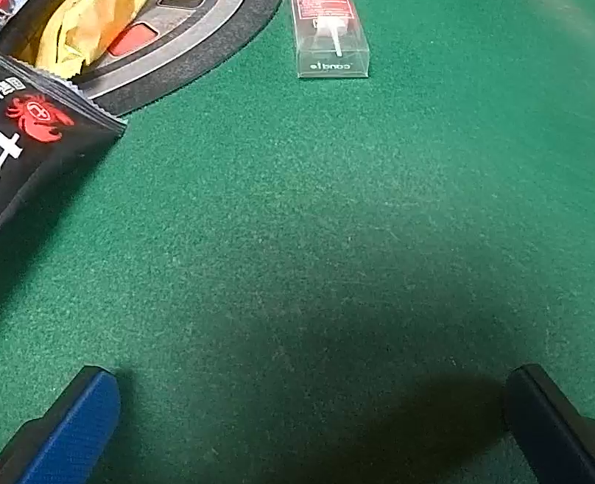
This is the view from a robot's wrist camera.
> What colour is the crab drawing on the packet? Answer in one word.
Red
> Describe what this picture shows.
A green felt surface with a black snack packet and a yellow wrapper at the upper left, a small clear box at the top, and gripper fingers at the lower corners.
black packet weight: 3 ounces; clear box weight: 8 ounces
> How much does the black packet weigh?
The black packet weighs 3 ounces.
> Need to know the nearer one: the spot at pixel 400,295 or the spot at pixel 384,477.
the spot at pixel 384,477
